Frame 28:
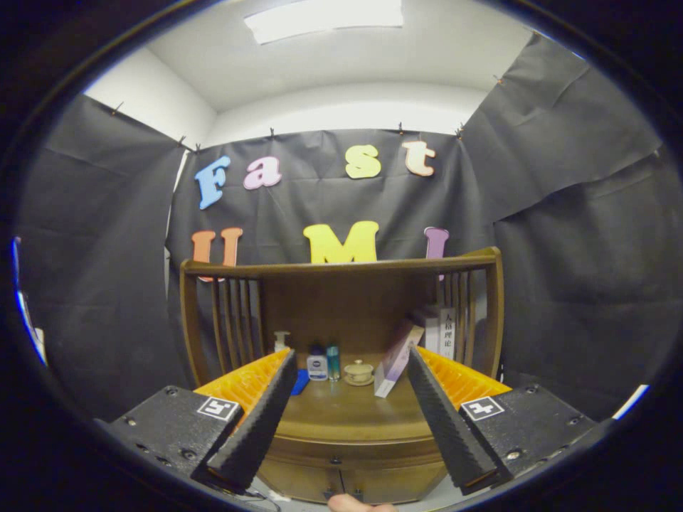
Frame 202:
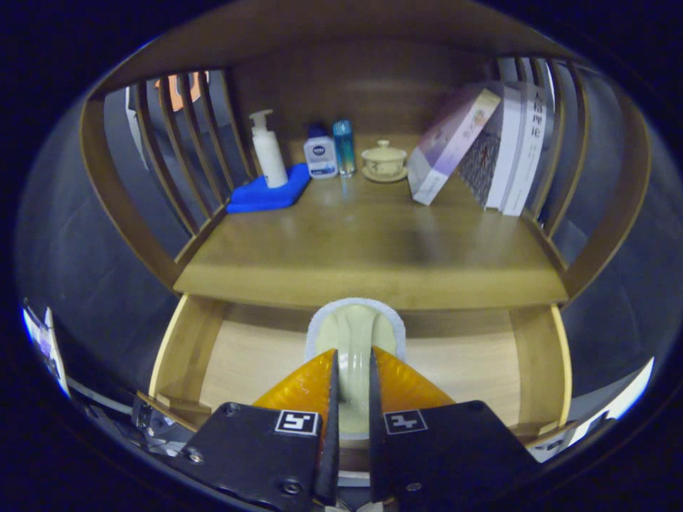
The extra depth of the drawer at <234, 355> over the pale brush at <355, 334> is 15 centimeters.
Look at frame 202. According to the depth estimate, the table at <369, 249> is 27 centimeters from the camera.
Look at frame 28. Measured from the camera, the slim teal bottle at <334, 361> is 59 centimeters away.
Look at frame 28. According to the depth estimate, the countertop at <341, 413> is 40 centimeters from the camera.
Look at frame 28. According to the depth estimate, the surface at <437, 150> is 109 centimeters from the camera.
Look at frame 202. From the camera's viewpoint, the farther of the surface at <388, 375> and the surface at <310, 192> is the surface at <310, 192>.
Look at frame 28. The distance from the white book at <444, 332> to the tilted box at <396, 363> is 14 centimeters.
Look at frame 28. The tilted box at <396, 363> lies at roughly 46 centimeters from the camera.
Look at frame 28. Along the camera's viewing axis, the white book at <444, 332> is 44 centimeters out.
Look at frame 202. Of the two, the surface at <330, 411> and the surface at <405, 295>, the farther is the surface at <405, 295>.
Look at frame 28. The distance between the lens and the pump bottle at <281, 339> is 58 centimeters.
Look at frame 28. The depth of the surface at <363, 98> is 146 centimeters.
